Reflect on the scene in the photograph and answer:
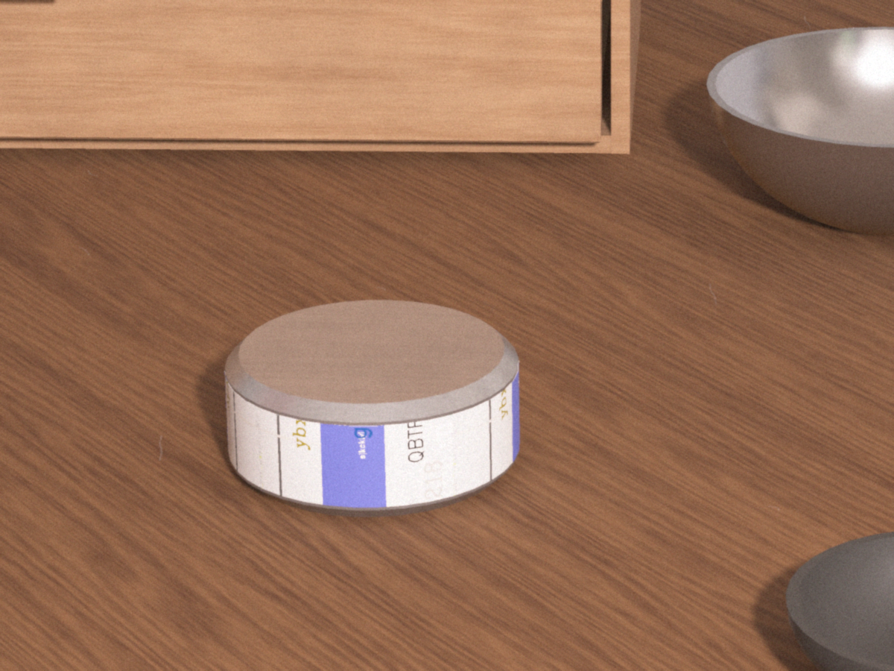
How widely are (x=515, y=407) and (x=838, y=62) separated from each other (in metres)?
0.295

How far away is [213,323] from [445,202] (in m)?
0.131

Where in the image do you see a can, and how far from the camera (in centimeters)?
(372, 408), 100.4 centimeters

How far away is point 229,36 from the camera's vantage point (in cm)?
127.5

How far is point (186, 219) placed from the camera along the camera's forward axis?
123.9 centimetres

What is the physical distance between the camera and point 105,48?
4.201 feet

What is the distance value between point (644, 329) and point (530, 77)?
16.2cm

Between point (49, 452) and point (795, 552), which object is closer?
point (795, 552)

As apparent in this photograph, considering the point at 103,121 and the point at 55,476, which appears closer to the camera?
the point at 55,476

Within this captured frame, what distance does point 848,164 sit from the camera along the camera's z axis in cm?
117.1

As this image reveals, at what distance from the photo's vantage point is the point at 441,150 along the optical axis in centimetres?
129.9

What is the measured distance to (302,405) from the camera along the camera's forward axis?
1.008 metres

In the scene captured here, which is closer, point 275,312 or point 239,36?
point 275,312

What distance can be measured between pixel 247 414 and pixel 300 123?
0.283 m

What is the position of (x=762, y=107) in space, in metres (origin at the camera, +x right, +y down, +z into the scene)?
(0.111, -0.080, 1.261)

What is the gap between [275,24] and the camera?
127.2cm

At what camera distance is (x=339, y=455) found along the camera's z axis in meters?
1.007

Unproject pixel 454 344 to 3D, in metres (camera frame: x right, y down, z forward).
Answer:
(0.002, 0.003, 1.042)
